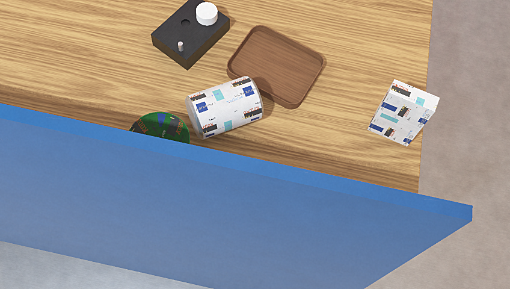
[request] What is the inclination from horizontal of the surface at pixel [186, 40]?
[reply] 0°
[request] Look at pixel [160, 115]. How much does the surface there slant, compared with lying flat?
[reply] 71°
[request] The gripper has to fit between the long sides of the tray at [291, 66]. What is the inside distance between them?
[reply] 11.5cm
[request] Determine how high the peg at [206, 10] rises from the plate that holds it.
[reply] 1.7cm
